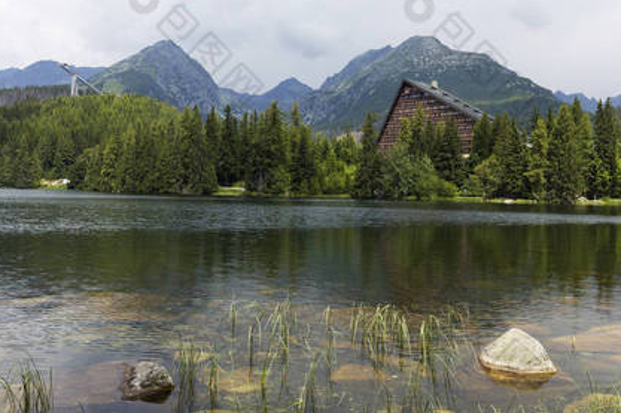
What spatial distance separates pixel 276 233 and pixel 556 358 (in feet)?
119

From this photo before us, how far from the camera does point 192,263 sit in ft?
103

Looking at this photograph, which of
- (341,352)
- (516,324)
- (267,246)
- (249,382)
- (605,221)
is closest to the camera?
(249,382)

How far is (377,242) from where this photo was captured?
43.0m

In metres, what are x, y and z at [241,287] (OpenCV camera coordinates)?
(-3.23, 3.80, 24.64)

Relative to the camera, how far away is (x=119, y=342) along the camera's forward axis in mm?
15886

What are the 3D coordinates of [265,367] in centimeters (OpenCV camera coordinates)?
(-113, 413, 1349)

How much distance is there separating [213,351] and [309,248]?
80.5 feet

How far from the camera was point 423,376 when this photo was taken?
12.9 m

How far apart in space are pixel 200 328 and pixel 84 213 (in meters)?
60.4

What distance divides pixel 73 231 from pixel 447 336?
4093 cm

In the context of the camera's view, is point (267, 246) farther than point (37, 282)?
Yes

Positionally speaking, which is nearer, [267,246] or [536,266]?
[536,266]

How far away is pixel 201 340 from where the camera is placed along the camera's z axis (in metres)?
16.0

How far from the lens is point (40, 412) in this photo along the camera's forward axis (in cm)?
1086

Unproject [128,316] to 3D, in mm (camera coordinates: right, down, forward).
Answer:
(-6521, 3943, 18890)

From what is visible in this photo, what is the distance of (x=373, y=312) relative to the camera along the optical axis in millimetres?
19572

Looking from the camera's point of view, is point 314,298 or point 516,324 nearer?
point 516,324

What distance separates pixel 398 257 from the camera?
3478cm

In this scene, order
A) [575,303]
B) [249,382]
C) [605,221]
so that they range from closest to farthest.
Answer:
[249,382], [575,303], [605,221]

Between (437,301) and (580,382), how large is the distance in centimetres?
916

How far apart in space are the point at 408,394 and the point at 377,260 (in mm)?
21800

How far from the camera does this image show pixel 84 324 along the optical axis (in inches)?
704
